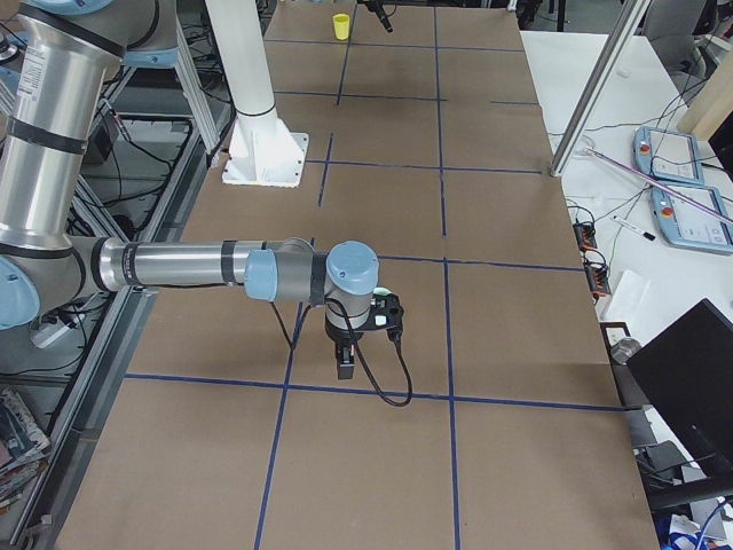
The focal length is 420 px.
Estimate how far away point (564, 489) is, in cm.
89.6
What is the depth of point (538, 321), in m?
1.124
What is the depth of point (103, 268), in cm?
70.3
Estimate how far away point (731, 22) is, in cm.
162.4
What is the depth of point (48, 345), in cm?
186.1
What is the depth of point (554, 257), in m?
1.248
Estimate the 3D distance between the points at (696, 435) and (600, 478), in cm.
20.9
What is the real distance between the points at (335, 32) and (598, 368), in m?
1.766
